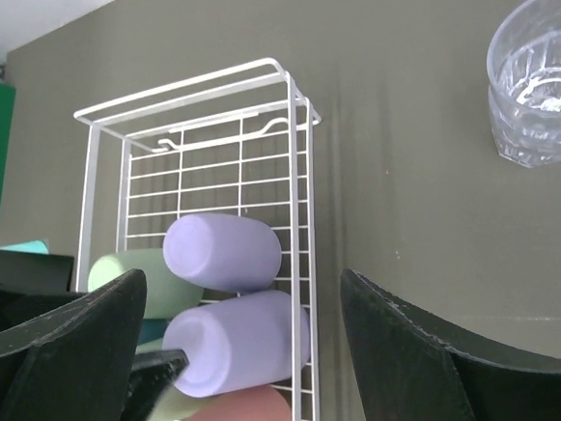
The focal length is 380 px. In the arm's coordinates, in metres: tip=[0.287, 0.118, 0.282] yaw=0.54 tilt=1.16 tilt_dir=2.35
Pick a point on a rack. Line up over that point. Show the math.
Rack: pixel (218, 140)
Where the gripper would land: (372, 298)
Error right in the picture ≈ -0.179 m
Error up in the picture ≈ 0.204 m
Picture right, in the arm's axes = (cos(yaw), sin(yaw)) = (cos(0.54), sin(0.54)) = (0.858, 0.514)
Picture up, in the arm's axes = (-sin(yaw), cos(yaw)) = (-0.514, 0.858)
Move = error right × picture right + error up × picture up = -0.179 × (0.858, 0.514) + 0.204 × (-0.514, 0.858) = (-0.258, 0.083) m
Target = tip + move = (0.287, 0.118) + (-0.258, 0.083) = (0.029, 0.201) m
Distance to move = √((-0.258)² + 0.083²) = 0.271 m
Already lined up (within 0.02 m)? 0.271 ≥ 0.02, so no
